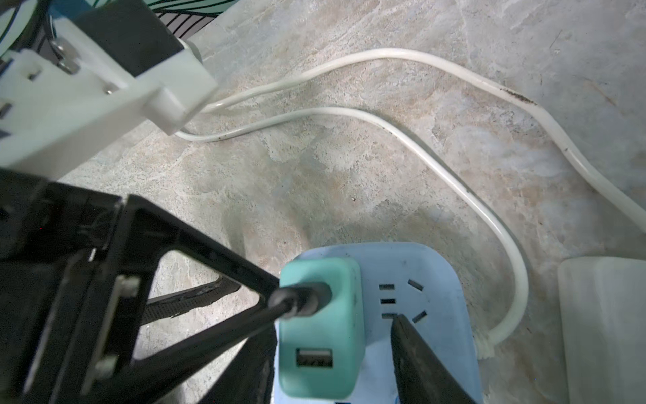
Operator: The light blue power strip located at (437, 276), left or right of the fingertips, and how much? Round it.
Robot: 5 cm to the right
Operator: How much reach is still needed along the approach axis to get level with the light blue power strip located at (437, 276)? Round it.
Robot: 2 cm
